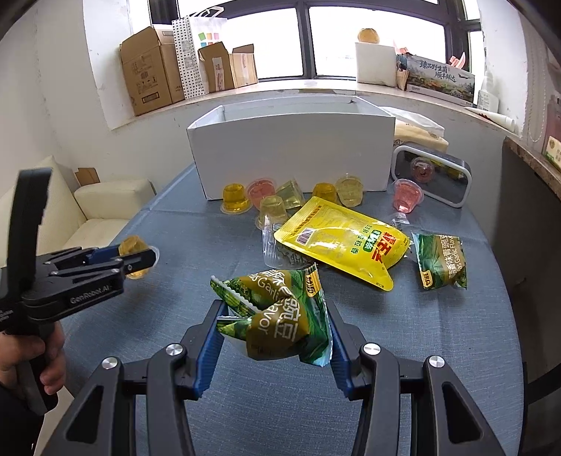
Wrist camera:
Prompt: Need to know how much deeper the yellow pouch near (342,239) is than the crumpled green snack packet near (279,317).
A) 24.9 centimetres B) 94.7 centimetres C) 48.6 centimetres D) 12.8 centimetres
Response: D

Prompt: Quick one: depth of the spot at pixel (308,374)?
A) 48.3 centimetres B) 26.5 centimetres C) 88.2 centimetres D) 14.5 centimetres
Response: D

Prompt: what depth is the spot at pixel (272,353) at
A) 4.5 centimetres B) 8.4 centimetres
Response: B

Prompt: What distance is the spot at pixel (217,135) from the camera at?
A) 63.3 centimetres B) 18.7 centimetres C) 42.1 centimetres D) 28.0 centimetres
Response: D

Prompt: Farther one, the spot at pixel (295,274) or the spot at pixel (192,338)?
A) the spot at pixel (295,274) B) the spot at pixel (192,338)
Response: A

